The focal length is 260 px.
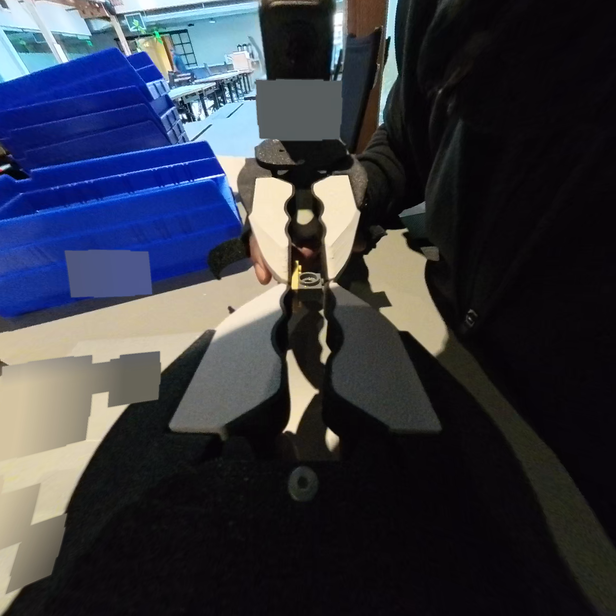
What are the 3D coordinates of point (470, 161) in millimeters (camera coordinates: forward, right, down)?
(161, 101, -92)

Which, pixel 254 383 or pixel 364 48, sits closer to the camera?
pixel 254 383

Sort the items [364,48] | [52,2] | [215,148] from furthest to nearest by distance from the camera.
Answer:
[52,2] > [215,148] > [364,48]

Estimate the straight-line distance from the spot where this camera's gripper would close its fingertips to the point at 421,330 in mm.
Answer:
135

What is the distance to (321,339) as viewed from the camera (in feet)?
0.757

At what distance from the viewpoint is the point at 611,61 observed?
0.253ft

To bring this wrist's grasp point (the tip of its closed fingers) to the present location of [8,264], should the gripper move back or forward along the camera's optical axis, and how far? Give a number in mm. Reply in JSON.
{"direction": "forward", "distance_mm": 108}

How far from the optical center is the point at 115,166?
0.382 metres

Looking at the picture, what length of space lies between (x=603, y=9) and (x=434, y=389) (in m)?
0.118

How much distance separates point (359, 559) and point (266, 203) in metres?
0.172

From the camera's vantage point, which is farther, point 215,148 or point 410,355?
point 215,148

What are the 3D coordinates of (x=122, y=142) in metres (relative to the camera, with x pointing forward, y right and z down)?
(0.509, -0.365, -0.326)

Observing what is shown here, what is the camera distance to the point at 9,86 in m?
0.432

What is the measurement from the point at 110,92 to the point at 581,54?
0.646 m

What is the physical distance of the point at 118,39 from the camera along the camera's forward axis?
181.37 inches

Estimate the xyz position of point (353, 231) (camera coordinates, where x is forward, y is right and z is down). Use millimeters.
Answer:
(159, 28, -47)

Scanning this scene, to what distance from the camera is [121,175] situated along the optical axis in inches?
15.34

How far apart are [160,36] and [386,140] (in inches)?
284.00

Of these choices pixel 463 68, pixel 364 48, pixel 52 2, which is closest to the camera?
pixel 463 68

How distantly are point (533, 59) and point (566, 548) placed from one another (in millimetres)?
210

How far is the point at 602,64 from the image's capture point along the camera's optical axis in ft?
0.257

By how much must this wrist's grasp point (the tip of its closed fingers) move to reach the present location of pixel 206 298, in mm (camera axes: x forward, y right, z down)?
(143, -111, 1)

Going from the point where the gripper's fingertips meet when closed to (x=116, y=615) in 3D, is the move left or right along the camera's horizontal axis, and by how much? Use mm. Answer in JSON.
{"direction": "left", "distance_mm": 25}

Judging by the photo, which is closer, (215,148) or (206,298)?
(206,298)

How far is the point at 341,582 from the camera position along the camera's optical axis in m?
0.038

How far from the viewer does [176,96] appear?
11.844 ft

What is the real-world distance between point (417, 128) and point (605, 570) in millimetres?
348
